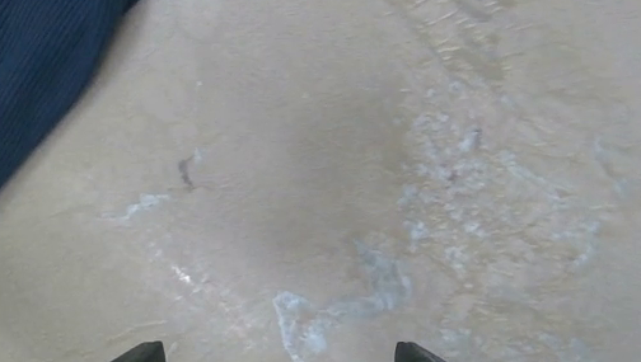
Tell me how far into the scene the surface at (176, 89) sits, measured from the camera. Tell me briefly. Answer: I'd say 217 mm.
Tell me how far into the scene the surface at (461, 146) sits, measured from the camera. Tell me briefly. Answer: I'd say 216 mm.
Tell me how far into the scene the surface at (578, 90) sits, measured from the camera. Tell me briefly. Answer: I'd say 213 mm.
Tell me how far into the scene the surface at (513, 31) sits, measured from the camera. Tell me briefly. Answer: I'd say 212 mm.
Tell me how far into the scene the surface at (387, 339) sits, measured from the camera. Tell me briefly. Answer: I'd say 225 mm.
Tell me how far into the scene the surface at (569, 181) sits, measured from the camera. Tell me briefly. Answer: I'd say 216 mm.
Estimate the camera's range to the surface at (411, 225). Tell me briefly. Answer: Looks like 220 mm.
